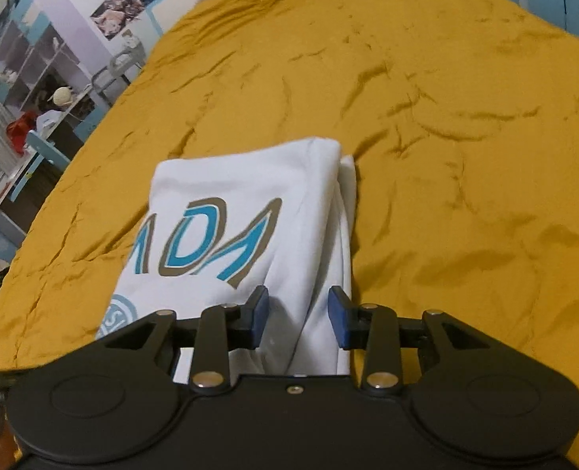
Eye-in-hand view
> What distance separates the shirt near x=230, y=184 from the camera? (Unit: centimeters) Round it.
24 cm
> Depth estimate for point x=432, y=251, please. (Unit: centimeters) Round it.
16 cm
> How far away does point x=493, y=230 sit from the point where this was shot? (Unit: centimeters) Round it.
14 cm
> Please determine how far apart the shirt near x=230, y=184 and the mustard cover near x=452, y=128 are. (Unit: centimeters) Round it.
20 cm
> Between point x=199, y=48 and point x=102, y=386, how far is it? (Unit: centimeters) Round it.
139 cm
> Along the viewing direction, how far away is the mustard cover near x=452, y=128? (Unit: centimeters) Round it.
21 cm
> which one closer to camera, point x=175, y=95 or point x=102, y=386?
point x=102, y=386
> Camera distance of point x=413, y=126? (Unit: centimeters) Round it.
23 cm
